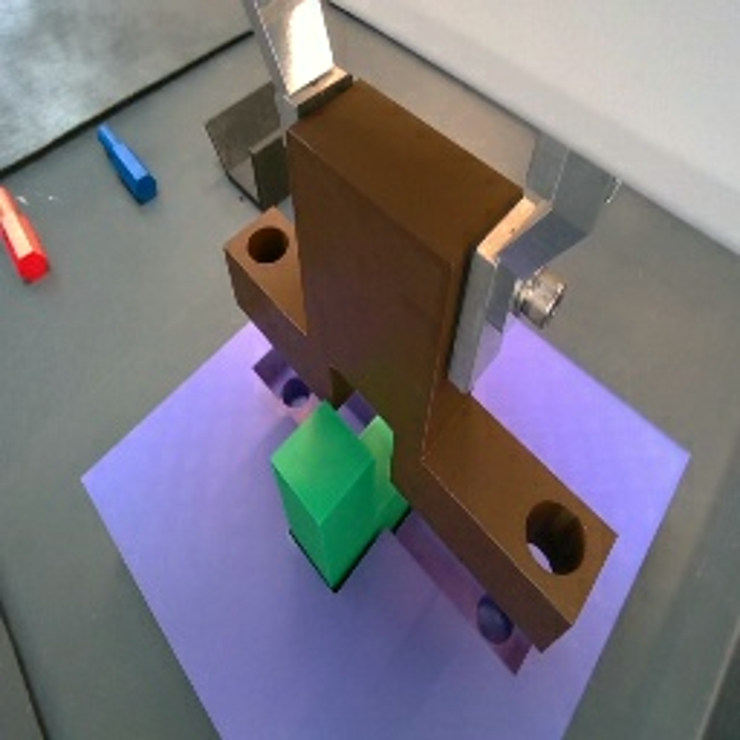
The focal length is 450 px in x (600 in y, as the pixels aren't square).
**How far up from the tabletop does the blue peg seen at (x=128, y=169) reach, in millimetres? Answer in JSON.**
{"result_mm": 20}

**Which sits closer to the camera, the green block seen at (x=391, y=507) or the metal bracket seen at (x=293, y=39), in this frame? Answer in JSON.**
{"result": "metal bracket"}

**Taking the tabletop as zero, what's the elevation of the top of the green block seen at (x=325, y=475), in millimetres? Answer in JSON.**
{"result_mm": 107}

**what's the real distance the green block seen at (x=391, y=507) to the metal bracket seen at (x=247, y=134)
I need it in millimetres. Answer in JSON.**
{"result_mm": 340}

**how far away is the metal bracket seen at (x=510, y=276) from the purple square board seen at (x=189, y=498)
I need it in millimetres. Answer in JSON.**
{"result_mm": 188}

